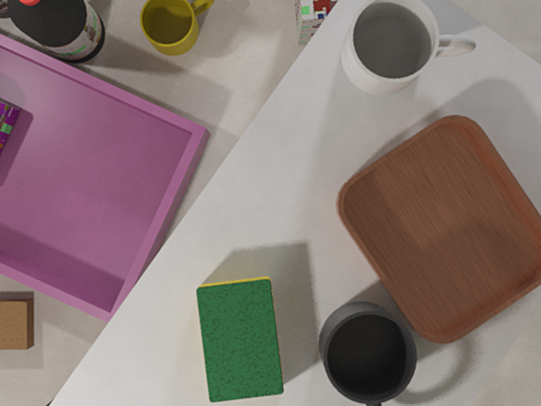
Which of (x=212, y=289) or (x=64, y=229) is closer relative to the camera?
(x=212, y=289)

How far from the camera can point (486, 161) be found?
3.012 ft

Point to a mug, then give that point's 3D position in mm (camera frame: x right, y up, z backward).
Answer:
(172, 24), at (-147, 266, -1548)

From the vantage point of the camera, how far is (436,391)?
0.920 m

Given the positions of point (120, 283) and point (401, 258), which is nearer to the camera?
point (401, 258)

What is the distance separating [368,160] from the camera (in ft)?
3.022

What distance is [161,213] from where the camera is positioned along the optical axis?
1.430m

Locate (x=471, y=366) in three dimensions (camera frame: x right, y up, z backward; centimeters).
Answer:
(17.8, -14.5, -92.0)

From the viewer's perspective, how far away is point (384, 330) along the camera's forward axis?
916mm

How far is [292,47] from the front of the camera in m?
1.551

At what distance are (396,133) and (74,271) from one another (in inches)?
29.98

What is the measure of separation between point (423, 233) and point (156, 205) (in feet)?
2.295

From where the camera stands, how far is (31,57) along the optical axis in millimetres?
1431

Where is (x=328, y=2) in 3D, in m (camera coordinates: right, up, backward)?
(0.075, 0.260, -1.347)

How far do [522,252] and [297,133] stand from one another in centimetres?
22.5

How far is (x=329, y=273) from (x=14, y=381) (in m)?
0.790

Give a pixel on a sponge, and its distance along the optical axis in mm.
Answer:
(239, 339), 882 mm

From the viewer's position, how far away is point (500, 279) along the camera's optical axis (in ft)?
3.010

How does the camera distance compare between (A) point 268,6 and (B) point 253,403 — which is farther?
(A) point 268,6
